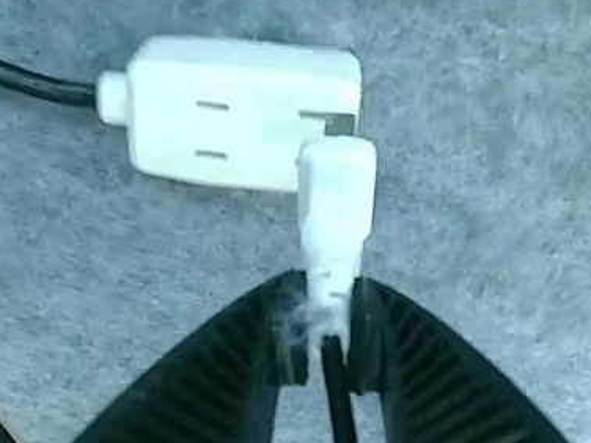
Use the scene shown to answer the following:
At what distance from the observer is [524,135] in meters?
0.167

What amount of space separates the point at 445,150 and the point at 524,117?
2.1cm

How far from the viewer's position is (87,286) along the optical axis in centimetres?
20.8

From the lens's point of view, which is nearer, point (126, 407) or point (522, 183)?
point (126, 407)

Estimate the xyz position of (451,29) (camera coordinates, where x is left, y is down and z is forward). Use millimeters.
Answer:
(-35, -43, 154)

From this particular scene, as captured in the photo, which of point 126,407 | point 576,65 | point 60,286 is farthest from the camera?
point 60,286

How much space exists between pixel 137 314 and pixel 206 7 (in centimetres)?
9.5

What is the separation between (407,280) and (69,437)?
0.412 ft

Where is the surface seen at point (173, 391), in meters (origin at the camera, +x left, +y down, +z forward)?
(0.016, 0.023, 0.101)

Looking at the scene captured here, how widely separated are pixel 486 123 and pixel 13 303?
14.1cm

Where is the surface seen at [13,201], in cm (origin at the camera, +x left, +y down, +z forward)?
(7.2, -0.5, 19.4)

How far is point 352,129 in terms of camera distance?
0.498 ft

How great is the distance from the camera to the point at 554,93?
0.525 ft

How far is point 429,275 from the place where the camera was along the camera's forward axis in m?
0.195

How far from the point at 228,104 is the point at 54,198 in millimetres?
65

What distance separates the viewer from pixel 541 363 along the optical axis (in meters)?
0.210

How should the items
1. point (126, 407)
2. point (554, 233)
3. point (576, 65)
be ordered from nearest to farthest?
point (126, 407)
point (576, 65)
point (554, 233)

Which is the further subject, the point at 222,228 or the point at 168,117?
the point at 222,228

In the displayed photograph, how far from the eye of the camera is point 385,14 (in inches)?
6.06

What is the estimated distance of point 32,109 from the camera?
6.99 inches

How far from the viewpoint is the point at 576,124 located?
6.46 inches

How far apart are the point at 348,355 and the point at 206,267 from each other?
8.3 cm
